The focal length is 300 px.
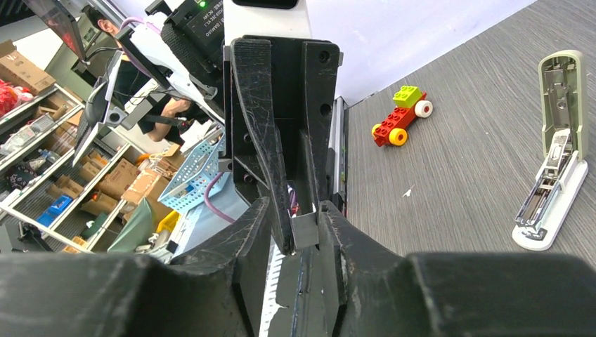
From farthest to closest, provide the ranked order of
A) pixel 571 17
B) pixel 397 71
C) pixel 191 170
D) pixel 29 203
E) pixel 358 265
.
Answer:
pixel 29 203 > pixel 191 170 > pixel 397 71 > pixel 571 17 > pixel 358 265

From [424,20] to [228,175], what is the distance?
64.5 cm

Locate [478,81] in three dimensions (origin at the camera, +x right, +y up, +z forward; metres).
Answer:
(0.285, 0.141, 0.481)

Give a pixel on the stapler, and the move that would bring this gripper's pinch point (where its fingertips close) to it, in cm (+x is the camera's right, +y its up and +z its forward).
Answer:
(554,151), offset (24.2, 3.4, 13.3)

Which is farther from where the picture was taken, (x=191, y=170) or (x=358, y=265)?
(x=191, y=170)

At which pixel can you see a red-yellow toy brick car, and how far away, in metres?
(400,116), 0.503 metres

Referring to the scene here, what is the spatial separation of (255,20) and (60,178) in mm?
4230

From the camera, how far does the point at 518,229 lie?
28.7cm

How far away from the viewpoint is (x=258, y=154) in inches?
6.87

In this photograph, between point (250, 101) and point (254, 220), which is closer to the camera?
point (254, 220)

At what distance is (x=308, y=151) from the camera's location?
0.179 metres

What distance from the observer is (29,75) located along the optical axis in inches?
130.93

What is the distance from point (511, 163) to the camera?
1.141 ft

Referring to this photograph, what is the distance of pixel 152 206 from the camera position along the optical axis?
2504mm

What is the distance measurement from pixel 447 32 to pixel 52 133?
428.2 centimetres

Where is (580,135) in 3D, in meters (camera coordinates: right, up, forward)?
(0.250, 0.031, 0.268)

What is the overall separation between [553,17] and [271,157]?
21.85 inches

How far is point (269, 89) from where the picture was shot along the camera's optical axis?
179mm

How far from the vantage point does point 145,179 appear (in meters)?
3.326
